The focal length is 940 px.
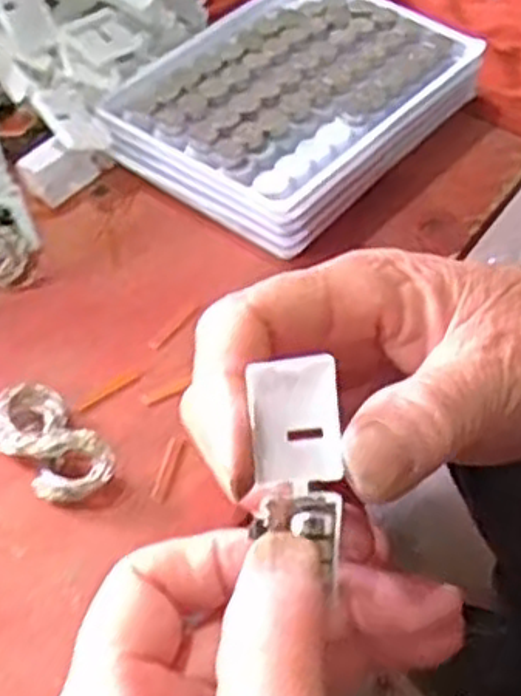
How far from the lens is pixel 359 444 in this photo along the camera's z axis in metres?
0.199

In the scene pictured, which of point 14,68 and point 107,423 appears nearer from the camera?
point 107,423

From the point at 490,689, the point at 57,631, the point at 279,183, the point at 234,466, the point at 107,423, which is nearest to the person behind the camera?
the point at 234,466

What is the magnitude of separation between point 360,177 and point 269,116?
0.131 ft

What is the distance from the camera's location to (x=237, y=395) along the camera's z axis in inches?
8.12

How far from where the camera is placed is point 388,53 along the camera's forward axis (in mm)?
371

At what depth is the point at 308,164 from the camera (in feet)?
1.103

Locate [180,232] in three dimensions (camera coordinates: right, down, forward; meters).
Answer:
(-0.029, -0.043, 0.351)

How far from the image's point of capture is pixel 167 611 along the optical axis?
0.692 ft

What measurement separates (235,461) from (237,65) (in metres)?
0.211

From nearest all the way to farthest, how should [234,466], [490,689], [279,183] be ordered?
[234,466]
[279,183]
[490,689]

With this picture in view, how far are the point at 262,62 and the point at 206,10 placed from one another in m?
0.069

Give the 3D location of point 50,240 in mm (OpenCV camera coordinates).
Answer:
(-76, -39, 348)

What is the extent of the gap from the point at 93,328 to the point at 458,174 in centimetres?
15.6

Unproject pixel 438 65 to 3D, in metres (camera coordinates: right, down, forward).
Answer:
(0.070, -0.112, 0.368)

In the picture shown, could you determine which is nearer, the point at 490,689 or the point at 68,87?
the point at 68,87

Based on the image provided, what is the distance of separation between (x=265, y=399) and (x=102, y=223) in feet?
0.560

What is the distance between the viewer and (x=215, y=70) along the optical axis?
1.198 ft

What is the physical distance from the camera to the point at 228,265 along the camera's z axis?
0.338 m

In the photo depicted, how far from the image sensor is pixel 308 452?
0.207 metres

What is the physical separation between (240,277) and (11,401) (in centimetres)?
8.9

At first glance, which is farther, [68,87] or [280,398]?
[68,87]

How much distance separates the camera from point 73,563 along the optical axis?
0.267 m
